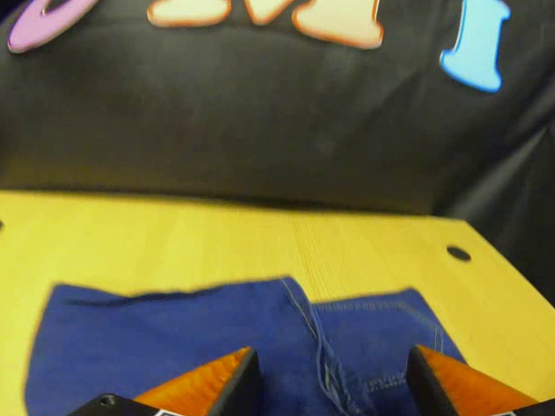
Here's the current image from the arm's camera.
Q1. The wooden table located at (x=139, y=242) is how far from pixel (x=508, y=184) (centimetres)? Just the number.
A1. 74.0

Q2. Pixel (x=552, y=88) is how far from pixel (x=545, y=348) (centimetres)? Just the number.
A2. 61.4

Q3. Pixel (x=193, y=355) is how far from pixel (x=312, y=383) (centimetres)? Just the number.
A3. 10.3

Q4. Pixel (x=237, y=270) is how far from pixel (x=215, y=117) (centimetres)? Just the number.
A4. 24.5

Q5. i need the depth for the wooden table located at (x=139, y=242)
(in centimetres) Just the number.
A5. 36.7

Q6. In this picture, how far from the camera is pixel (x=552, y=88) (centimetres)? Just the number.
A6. 37.2

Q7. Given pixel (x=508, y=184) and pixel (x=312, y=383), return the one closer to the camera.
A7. pixel (x=312, y=383)

